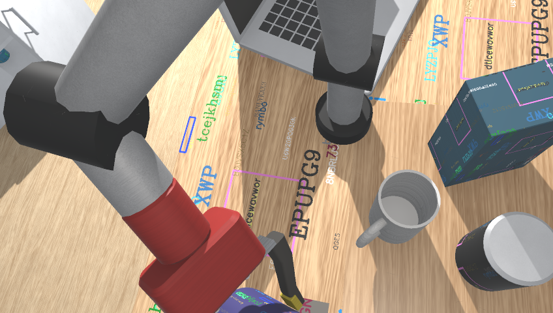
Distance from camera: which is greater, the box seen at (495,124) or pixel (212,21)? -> pixel (212,21)
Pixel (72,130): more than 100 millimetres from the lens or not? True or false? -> true
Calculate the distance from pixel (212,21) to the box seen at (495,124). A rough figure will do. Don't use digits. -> one thousand two hundred ninety millimetres
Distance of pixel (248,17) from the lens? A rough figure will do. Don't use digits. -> six hundred sixty-one millimetres
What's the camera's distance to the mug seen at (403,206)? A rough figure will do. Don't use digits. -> five hundred fifty-six millimetres
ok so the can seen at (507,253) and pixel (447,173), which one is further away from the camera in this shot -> pixel (447,173)
